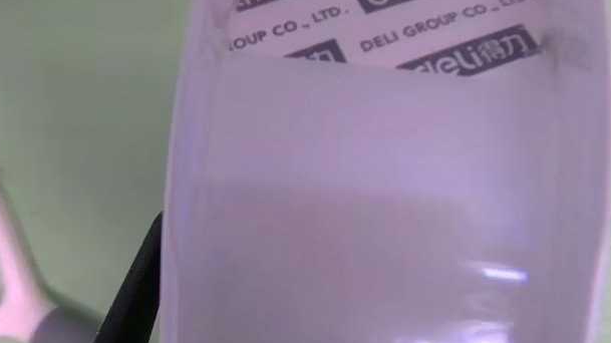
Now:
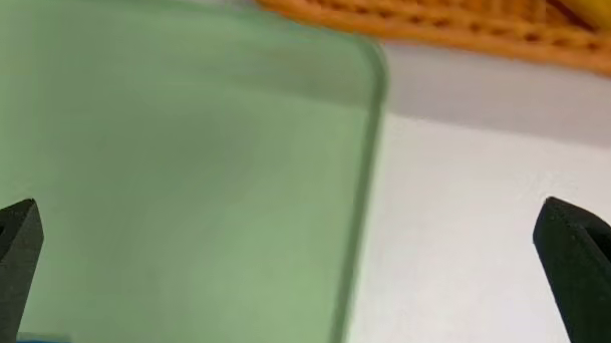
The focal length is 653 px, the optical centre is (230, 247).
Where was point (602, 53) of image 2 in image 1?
out of view
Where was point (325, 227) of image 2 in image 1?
out of view
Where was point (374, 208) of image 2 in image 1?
out of view
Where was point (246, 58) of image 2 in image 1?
out of view
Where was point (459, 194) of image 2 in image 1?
out of view
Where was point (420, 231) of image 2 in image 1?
out of view
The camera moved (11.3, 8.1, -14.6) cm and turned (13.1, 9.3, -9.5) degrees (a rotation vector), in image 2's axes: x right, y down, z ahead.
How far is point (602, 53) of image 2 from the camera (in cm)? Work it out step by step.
Same point in image 1: out of view, so can't triangulate
Depth ≈ 26.7 cm
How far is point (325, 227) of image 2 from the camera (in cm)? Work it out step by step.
Same point in image 1: out of view, so can't triangulate
Depth ≈ 35.3 cm
